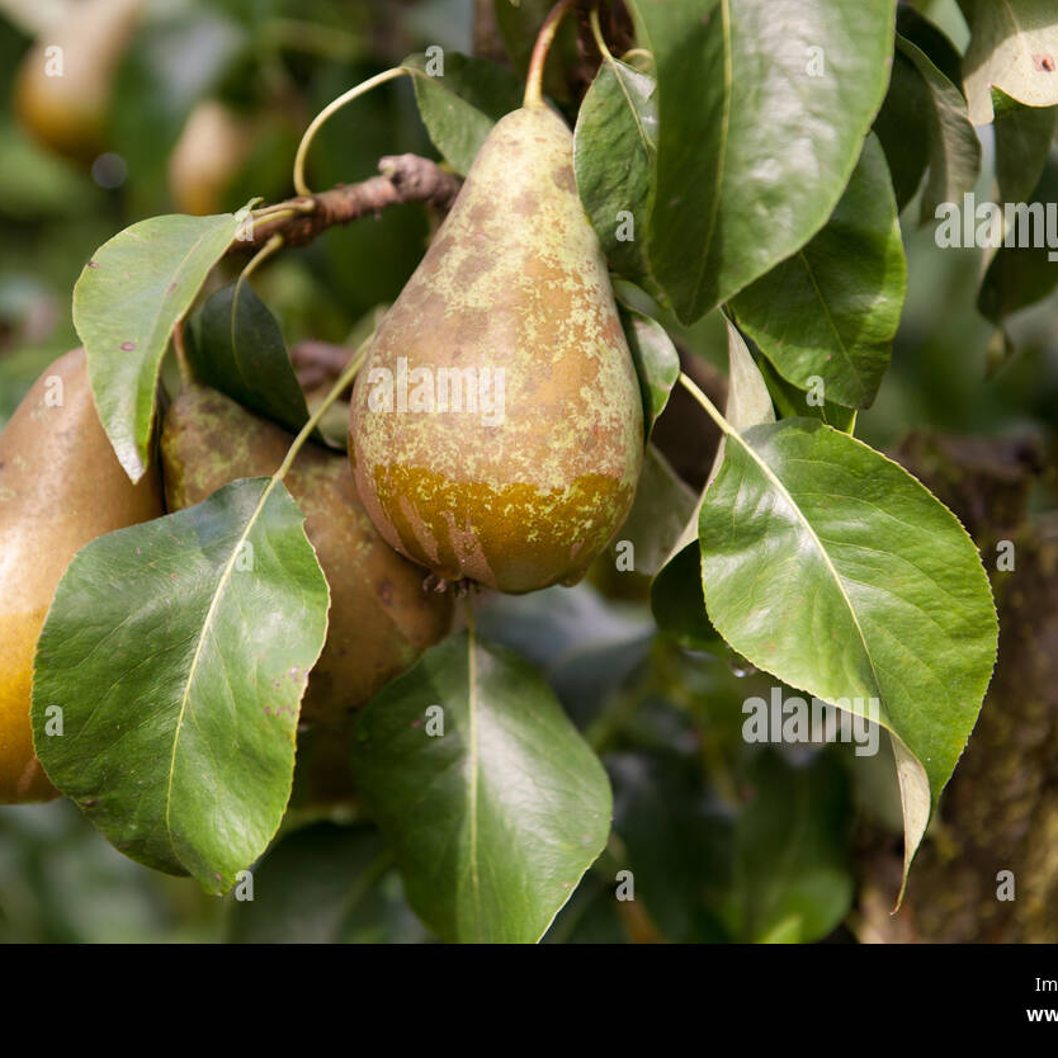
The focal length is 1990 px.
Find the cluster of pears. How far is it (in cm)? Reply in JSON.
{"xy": [358, 509], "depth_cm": 44.8}
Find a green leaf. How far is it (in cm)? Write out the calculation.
Position in the image: (853, 594)
Opposite edges: (740, 431), (962, 751)
Span in pixels = √((962 − 740)² + (751 − 431)²) = 389 px
True span ≈ 8.0 cm
Depth = focal length × true span / span in pixels = 1990 × 8.0 / 389 = 40.9 cm
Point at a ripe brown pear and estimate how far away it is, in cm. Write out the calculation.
Position in the image: (502, 379)
Opposite edges: (486, 584), (533, 103)
Span in pixels = √((533 − 486)² + (584 − 103)²) = 483 px
True span ≈ 9.9 cm
Depth = focal length × true span / span in pixels = 1990 × 9.9 / 483 = 40.8 cm
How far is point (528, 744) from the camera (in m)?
0.457
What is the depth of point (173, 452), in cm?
45.9
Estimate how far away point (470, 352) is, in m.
0.404
